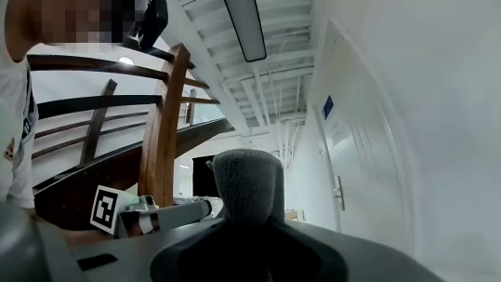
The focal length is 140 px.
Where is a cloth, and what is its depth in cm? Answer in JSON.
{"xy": [248, 182], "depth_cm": 8.9}
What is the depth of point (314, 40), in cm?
117.8
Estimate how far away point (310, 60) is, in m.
1.427
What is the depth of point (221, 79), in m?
1.780
